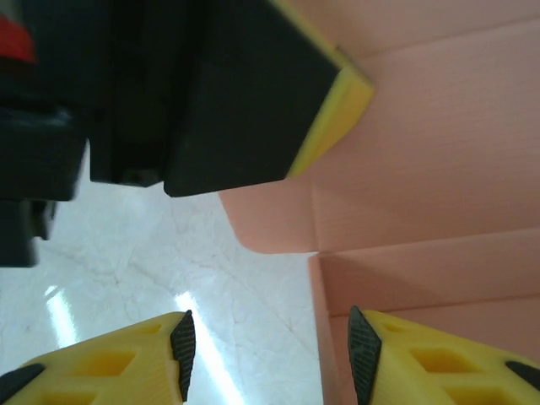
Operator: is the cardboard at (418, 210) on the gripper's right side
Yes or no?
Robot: yes
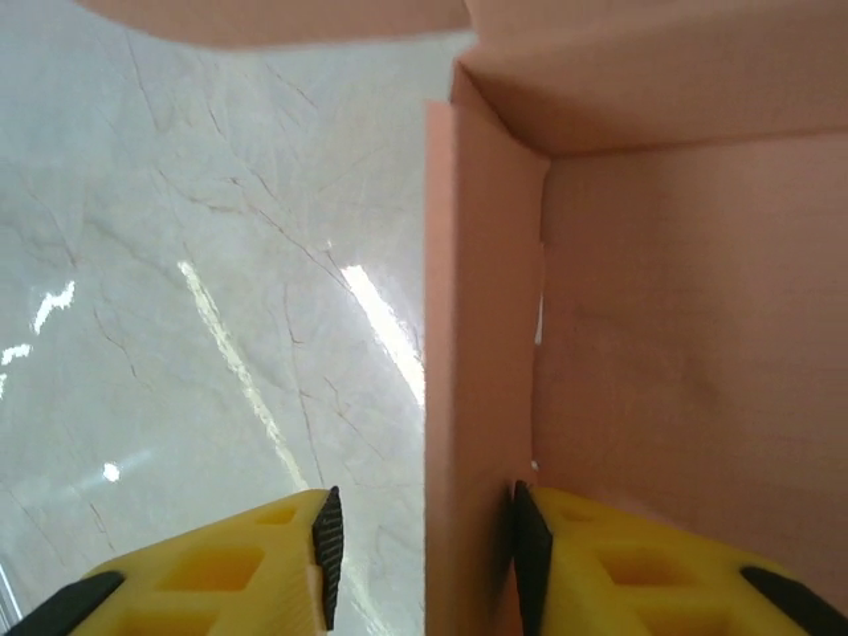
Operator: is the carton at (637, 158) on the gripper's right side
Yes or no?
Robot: yes
